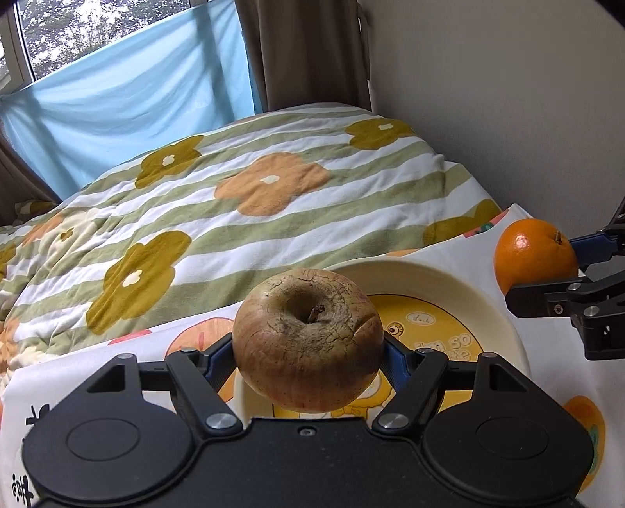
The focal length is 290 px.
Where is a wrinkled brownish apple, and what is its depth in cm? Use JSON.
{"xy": [309, 338], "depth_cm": 10.9}
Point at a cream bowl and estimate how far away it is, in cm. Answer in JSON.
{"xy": [484, 318], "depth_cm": 18.8}
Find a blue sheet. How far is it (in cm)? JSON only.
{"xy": [129, 106], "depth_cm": 100.8}
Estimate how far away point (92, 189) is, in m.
0.878
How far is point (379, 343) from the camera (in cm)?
11.6
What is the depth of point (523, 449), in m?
0.041
